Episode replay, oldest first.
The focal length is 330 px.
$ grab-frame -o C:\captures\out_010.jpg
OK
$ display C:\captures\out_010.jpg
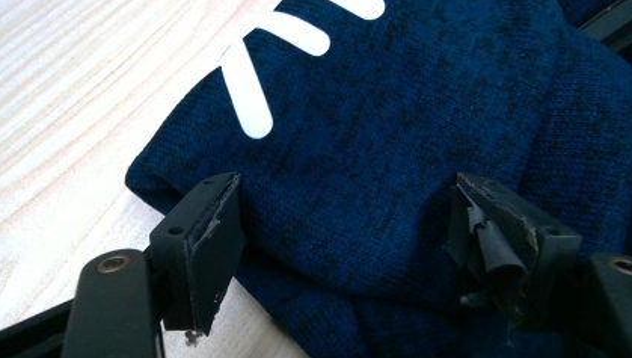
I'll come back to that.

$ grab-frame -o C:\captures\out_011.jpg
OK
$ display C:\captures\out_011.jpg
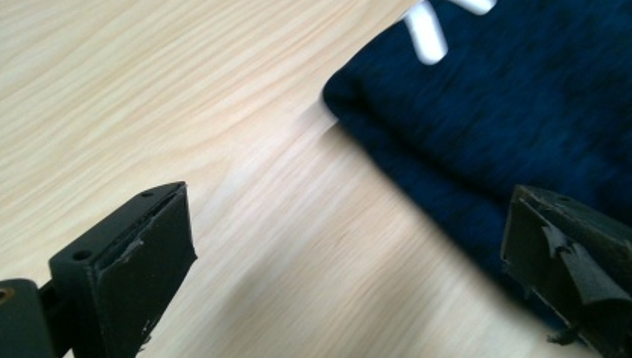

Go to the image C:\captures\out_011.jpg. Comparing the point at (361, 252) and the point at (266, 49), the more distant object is the point at (266, 49).
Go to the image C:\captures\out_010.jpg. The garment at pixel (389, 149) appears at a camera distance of 109 mm.
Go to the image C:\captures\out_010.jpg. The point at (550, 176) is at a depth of 102 mm.
